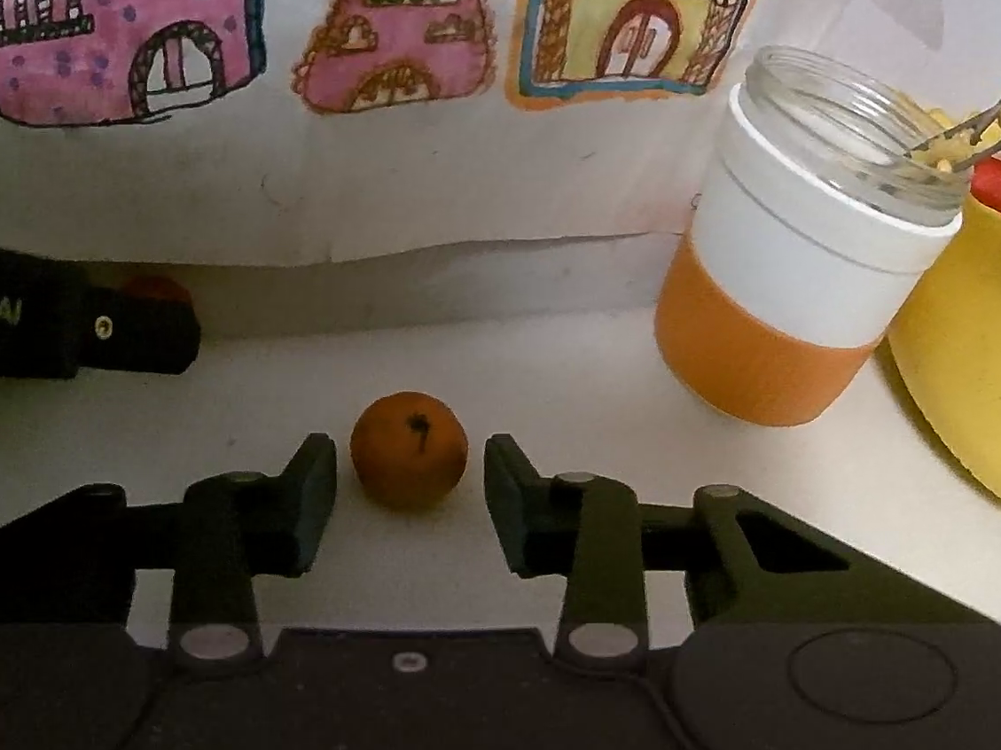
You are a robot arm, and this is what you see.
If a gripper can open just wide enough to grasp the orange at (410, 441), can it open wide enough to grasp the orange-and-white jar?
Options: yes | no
no
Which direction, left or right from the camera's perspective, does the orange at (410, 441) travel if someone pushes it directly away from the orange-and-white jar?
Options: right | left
left
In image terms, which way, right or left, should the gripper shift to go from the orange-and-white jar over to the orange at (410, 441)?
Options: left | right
left
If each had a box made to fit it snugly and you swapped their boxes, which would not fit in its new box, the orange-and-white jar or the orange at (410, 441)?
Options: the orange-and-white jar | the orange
the orange-and-white jar
